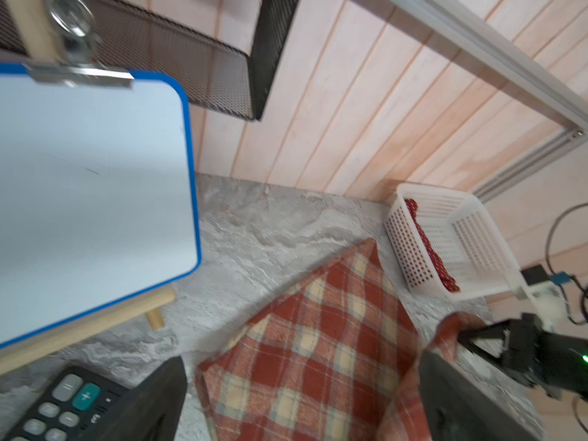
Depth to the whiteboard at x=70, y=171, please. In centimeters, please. Close to 18.5 cm.
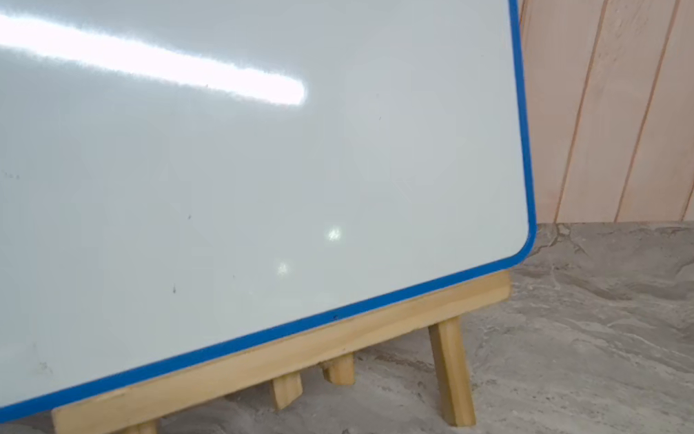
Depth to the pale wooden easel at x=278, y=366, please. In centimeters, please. Close to 19.6 cm.
